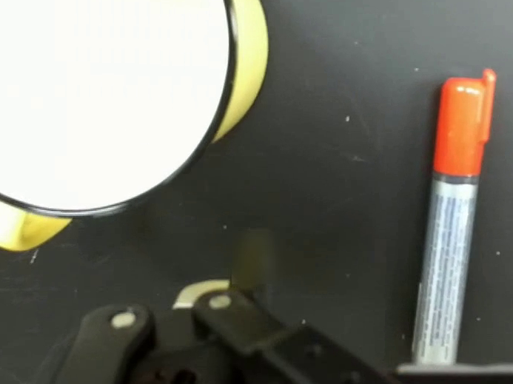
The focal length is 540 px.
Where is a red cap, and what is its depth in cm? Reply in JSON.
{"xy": [465, 118], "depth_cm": 20.5}
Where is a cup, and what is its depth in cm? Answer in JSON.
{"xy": [69, 29], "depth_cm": 13.9}
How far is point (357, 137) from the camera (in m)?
0.227
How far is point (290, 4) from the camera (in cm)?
21.6
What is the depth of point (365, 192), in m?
0.233
